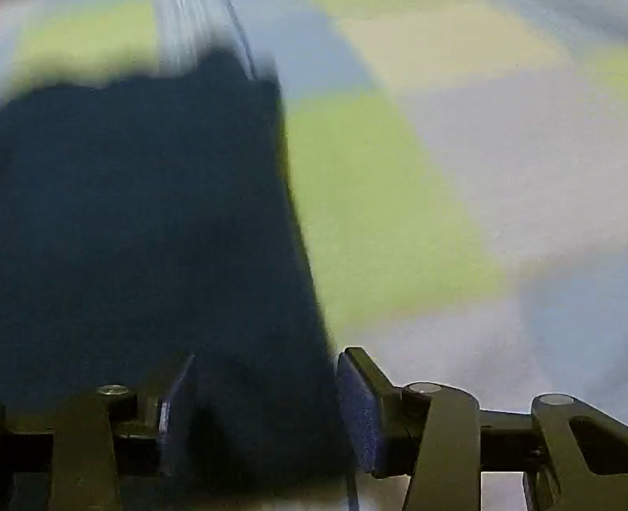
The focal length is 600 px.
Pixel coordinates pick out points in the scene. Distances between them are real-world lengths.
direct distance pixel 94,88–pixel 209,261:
18.7 cm
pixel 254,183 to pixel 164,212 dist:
4.0 cm
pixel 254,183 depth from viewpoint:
24.9 cm
